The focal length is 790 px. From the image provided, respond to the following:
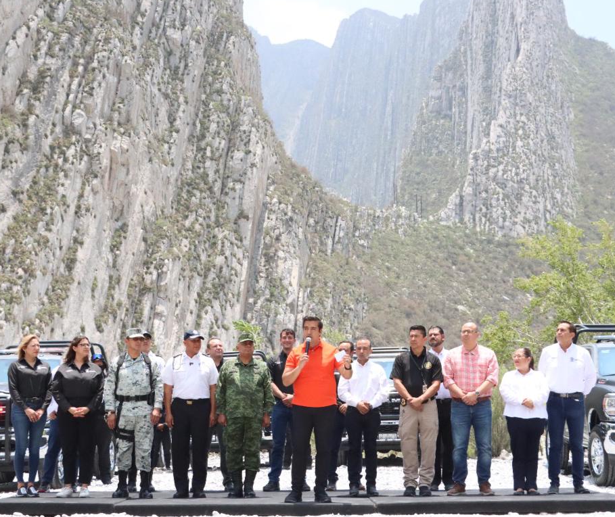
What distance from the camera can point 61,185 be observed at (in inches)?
2011

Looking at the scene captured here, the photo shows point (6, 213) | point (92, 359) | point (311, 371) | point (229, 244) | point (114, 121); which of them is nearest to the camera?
point (311, 371)

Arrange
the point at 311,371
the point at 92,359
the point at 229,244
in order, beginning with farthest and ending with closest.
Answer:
the point at 229,244 → the point at 92,359 → the point at 311,371

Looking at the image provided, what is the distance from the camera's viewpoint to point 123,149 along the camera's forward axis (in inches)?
2270

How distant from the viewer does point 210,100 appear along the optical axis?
76.0 m

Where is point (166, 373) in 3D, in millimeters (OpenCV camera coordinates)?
(-1747, 1421, 9734)

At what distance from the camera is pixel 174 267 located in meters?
62.1

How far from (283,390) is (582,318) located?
22.5 m

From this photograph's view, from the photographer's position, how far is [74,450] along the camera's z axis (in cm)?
984

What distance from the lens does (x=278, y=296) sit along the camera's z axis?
76001mm

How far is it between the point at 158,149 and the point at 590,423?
5570 cm

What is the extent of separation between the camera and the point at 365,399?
9.86 metres

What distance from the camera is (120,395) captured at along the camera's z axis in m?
9.48

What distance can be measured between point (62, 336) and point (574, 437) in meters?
42.5

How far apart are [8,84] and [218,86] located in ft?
92.5

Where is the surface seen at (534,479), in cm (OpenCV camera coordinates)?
(279, 273, 972)

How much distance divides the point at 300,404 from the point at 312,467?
6.30 m

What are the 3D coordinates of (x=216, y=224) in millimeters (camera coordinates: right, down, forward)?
(-8183, -3113, 71115)

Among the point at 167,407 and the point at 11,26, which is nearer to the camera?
the point at 167,407

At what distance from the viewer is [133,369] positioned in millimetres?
9538

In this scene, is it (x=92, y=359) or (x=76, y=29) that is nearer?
(x=92, y=359)

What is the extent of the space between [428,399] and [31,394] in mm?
5061

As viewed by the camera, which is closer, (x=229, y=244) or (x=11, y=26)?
(x=11, y=26)
